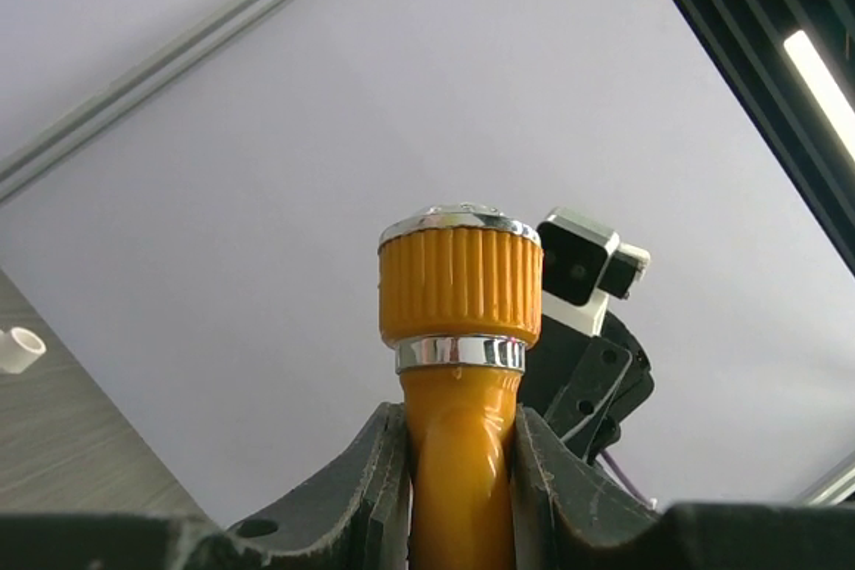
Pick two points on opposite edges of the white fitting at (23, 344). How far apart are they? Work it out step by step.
Physical size ≈ 4.0 cm
Opposite edges: (23, 329), (23, 370)
Size in pixels = 370 − 329 = 41 px
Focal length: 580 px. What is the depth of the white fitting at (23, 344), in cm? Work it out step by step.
Depth = focal length × physical size ÷ size in pixels = 580 × 4.0 ÷ 41 = 56.6 cm
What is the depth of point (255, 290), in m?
0.76
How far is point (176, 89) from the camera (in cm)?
73.9
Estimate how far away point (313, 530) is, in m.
0.07
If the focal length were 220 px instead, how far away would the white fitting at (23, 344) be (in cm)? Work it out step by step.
Depth = focal length × physical size ÷ size in pixels = 220 × 4.0 ÷ 41 = 21.5 cm
